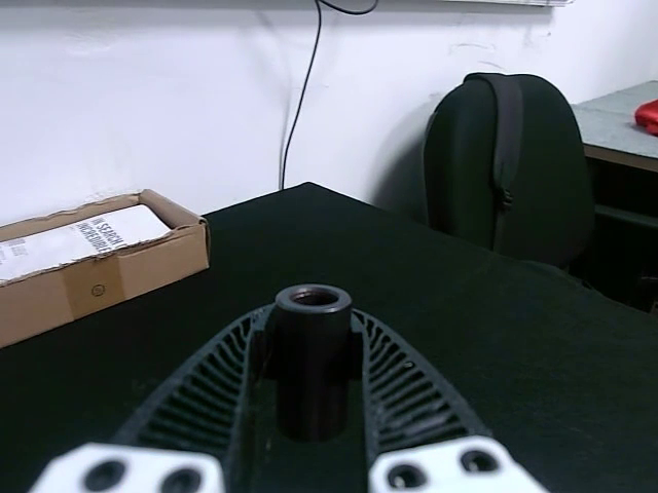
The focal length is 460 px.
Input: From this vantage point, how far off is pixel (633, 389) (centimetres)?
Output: Approx. 31.8 cm
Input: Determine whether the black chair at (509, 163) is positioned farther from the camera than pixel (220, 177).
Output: Yes
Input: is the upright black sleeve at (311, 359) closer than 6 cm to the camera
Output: No
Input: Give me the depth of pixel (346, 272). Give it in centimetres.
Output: Approx. 45.1 cm
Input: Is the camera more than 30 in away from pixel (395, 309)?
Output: No
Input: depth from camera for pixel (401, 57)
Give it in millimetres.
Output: Approx. 696 mm
